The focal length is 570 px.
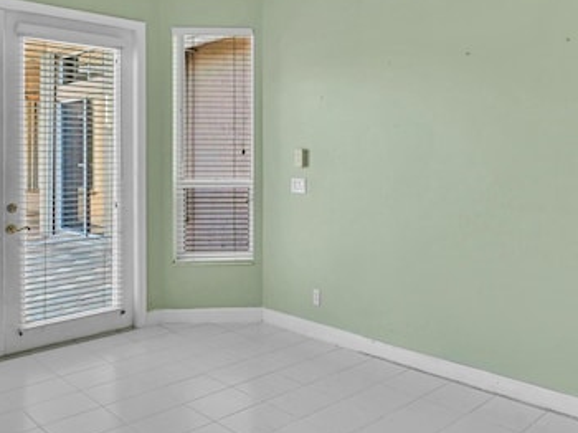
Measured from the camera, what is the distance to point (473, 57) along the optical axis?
3086 mm

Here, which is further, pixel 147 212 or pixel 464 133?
pixel 147 212

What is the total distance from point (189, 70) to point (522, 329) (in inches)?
125

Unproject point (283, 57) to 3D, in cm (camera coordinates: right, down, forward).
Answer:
(-4, -124, 436)

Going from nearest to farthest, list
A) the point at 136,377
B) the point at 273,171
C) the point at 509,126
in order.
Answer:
the point at 509,126 → the point at 136,377 → the point at 273,171

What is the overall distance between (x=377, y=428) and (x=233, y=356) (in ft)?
4.52

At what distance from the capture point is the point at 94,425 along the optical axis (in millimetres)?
3119

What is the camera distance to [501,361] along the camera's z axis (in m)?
3.12

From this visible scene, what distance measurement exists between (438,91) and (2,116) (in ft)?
9.32

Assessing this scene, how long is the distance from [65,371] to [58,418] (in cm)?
73

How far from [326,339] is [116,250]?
5.71 ft

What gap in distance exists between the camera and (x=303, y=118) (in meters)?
4.25

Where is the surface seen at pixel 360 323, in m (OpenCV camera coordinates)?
(0.51, 0.73, 3.96)

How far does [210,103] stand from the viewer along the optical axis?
466cm

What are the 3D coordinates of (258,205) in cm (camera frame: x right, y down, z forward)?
(-22, -10, 469)

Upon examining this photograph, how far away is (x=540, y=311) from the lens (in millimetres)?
2908

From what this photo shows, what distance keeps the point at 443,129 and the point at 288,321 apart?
6.66 ft

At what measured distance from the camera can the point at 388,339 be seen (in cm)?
377

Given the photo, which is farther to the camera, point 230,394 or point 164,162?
point 164,162

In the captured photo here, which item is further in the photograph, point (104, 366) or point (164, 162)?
point (164, 162)

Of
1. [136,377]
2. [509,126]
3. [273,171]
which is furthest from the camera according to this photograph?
[273,171]

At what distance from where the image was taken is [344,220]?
13.2 ft

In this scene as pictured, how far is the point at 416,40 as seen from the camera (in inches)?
133
